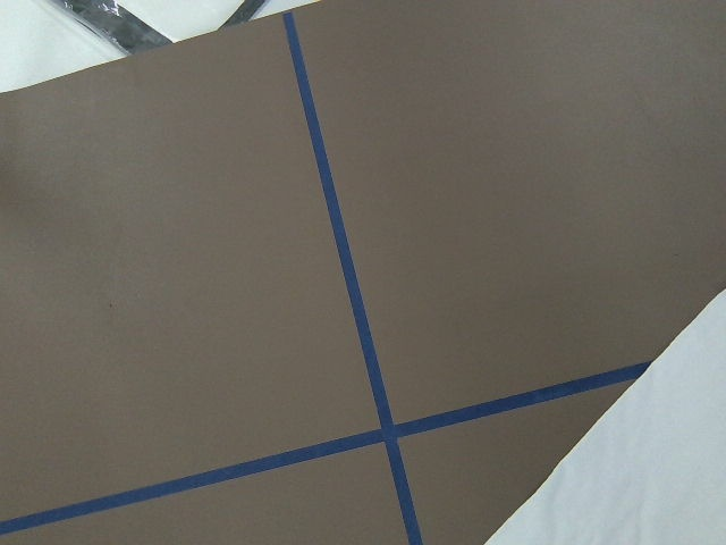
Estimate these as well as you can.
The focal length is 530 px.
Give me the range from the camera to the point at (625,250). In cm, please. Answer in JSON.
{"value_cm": 42.9}
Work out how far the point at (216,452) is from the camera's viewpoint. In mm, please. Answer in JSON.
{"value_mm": 427}
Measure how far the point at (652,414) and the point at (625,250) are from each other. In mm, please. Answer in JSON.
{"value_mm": 130}
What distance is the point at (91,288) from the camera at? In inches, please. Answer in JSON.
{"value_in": 18.4}
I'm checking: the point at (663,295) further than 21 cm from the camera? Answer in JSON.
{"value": true}
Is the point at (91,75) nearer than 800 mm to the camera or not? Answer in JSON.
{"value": true}
